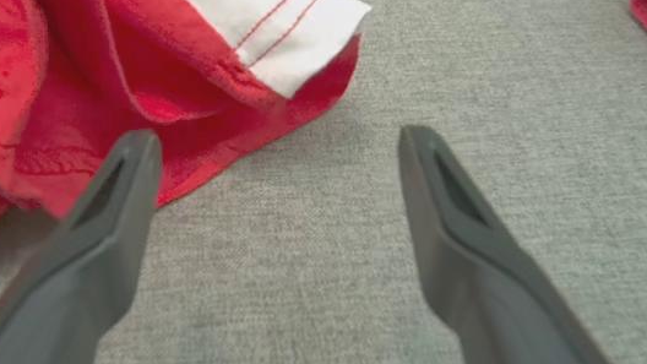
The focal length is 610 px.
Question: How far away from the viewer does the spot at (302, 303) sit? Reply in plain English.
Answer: The spot at (302, 303) has a depth from the camera of 14.5 cm.

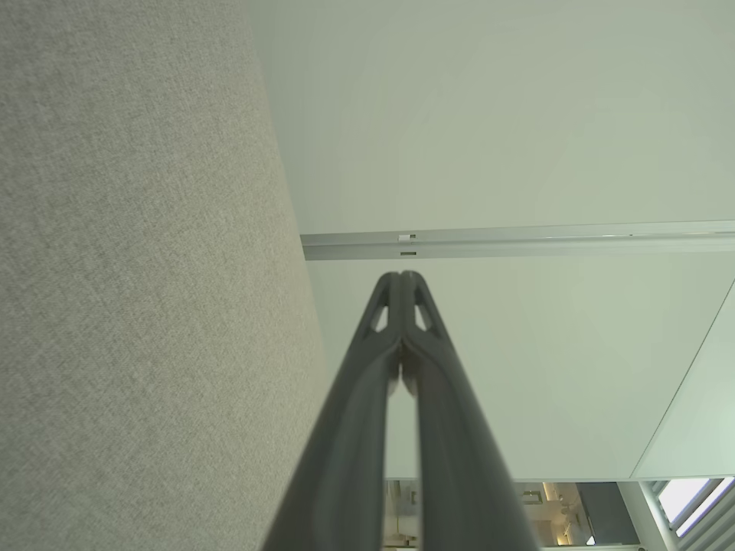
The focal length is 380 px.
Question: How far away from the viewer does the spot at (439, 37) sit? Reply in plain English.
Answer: The spot at (439, 37) has a depth from the camera of 56.8 cm.

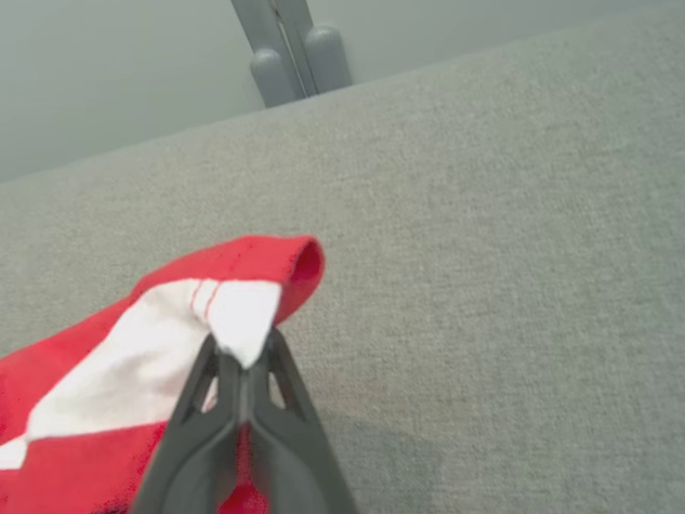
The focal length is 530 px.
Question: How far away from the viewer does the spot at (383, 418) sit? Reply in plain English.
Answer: The spot at (383, 418) has a depth from the camera of 20.5 cm.

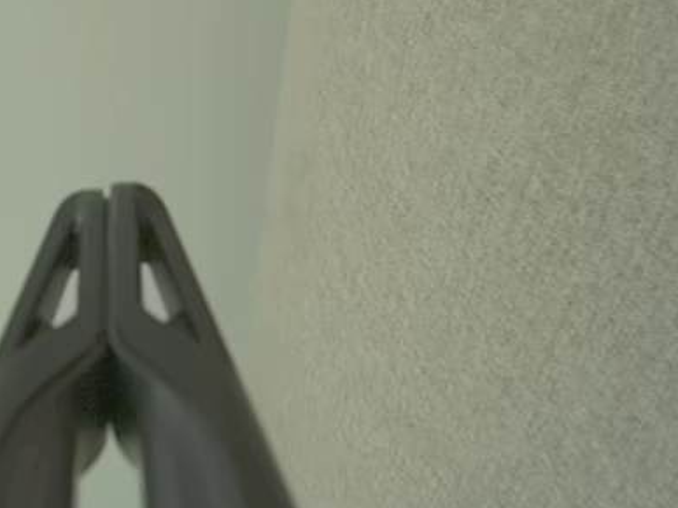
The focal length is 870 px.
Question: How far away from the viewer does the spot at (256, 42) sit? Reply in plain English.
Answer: The spot at (256, 42) has a depth from the camera of 78.8 cm.

